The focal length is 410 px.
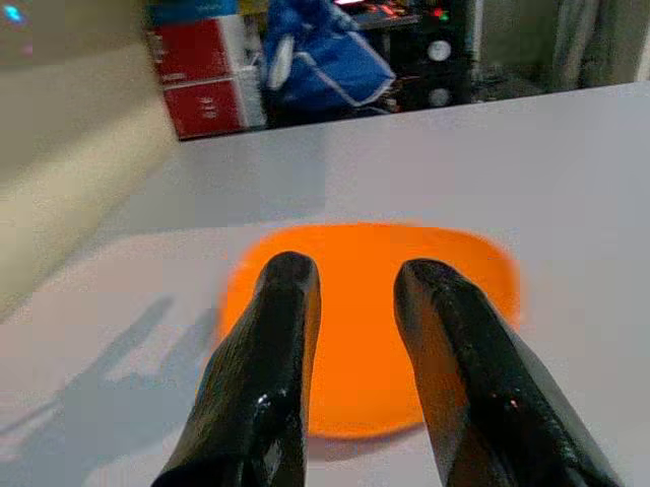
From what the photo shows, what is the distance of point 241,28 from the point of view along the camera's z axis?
862mm

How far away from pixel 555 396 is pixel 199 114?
2.805 ft

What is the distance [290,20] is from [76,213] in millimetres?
549

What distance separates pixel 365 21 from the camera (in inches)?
40.55

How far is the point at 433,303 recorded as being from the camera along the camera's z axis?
0.08 meters

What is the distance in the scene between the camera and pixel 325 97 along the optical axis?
84.0 cm

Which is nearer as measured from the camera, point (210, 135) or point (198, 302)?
point (198, 302)

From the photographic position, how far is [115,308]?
359 mm

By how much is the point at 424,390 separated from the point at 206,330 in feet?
0.86

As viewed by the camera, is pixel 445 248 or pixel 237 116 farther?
pixel 237 116

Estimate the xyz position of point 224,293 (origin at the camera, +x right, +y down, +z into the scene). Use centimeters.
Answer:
(-8.5, 4.7, 35.1)

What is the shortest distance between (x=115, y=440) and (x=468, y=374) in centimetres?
25.7

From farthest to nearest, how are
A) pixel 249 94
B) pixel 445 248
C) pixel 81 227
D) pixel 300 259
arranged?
1. pixel 249 94
2. pixel 81 227
3. pixel 445 248
4. pixel 300 259

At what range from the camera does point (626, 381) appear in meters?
0.22

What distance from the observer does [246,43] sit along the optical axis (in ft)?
2.90

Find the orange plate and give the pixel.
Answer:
[370, 325]

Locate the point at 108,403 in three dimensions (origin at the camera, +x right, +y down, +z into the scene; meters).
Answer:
(-0.143, 0.109, 0.271)

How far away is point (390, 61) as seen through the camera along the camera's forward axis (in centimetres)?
101.7
